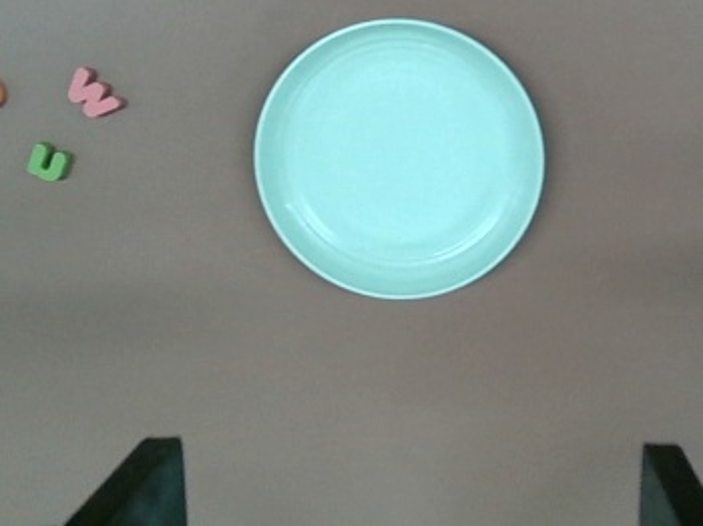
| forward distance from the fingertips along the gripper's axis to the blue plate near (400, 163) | 15.7 in |
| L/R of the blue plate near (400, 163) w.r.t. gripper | left |
